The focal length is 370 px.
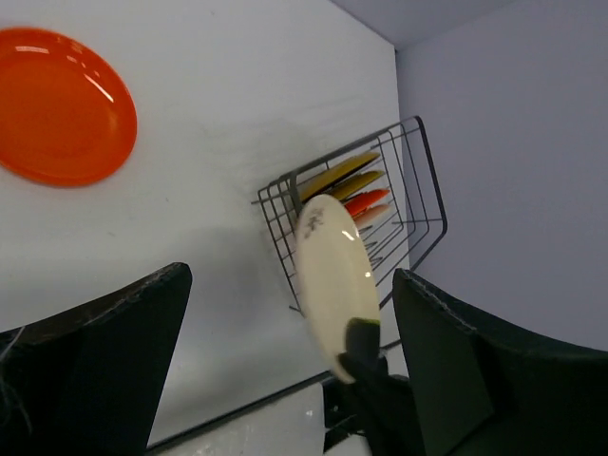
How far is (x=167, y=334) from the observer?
0.13 metres

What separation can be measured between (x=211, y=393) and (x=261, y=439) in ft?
0.37

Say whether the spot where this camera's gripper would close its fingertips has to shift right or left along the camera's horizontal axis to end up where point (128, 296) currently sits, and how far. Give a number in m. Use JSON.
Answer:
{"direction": "left", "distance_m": 0.044}

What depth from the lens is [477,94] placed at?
819 millimetres

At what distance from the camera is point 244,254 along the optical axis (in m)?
0.53

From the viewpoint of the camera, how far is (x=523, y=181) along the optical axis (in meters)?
0.76

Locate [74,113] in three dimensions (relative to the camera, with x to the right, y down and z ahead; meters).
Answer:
(-0.236, -0.121, 0.380)

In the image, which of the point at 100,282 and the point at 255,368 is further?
the point at 255,368

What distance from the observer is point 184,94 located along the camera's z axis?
48.1 cm

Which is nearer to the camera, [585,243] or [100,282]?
[100,282]

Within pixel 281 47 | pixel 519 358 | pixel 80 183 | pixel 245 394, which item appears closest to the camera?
pixel 519 358

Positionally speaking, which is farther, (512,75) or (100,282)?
(512,75)

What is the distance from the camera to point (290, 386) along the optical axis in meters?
0.58

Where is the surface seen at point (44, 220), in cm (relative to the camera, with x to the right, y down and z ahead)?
(-25.2, -1.0, 35.9)

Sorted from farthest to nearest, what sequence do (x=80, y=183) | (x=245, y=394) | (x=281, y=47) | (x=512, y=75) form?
(x=512, y=75) → (x=281, y=47) → (x=245, y=394) → (x=80, y=183)

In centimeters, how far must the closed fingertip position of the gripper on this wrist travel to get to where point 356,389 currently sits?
14.8

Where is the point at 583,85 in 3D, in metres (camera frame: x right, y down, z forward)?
(0.524, -0.273, 0.692)

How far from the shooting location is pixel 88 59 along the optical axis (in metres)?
0.39

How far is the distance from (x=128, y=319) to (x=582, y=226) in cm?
82.6

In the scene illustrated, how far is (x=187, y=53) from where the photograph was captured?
0.49 m

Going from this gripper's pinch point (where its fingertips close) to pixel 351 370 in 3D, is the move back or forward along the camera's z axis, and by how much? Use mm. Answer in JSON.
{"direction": "forward", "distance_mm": 119}

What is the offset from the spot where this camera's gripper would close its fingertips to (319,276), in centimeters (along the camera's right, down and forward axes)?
(1.9, 2.0, 15.0)

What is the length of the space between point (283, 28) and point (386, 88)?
0.33 m

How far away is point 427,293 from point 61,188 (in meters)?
0.39

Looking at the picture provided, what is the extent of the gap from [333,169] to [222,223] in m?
0.17

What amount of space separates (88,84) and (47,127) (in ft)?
0.22

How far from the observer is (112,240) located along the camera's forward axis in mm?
404
